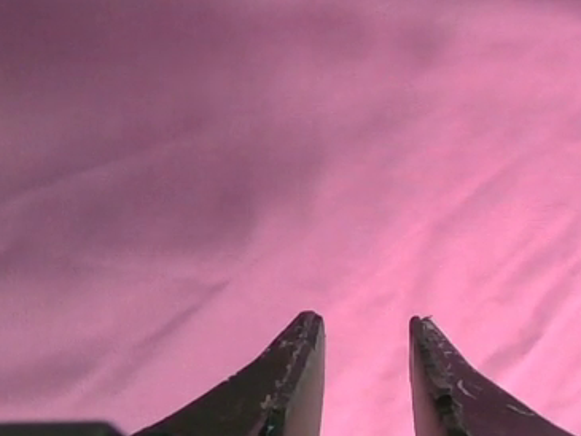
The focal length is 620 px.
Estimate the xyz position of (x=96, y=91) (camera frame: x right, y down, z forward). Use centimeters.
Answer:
(-4.0, -2.6, 13.8)

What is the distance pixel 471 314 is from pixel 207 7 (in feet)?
0.507

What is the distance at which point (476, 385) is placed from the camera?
9.4 centimetres

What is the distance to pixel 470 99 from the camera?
181 mm

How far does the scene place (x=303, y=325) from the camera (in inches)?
5.21

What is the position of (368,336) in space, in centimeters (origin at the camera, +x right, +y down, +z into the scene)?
(2.7, 4.2, 21.4)

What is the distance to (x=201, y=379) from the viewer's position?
0.191 metres

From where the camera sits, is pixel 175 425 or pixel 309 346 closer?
pixel 175 425

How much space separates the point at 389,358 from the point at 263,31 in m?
0.132

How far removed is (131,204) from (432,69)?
0.087 m

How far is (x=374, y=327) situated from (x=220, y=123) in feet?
0.319

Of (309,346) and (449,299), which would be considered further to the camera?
(449,299)

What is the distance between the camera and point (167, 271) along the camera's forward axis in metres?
0.167

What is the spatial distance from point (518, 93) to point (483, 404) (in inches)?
5.13

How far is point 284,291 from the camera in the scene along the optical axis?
0.188m

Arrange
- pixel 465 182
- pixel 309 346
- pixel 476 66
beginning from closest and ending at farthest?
pixel 309 346, pixel 476 66, pixel 465 182

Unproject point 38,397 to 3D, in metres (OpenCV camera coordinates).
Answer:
(-0.065, 0.047, 0.169)

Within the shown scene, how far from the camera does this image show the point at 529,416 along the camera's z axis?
0.266 ft

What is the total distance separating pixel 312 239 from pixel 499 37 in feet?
0.261

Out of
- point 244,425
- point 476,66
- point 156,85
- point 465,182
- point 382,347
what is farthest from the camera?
point 382,347

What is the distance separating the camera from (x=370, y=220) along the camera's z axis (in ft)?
0.618

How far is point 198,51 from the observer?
0.467 feet
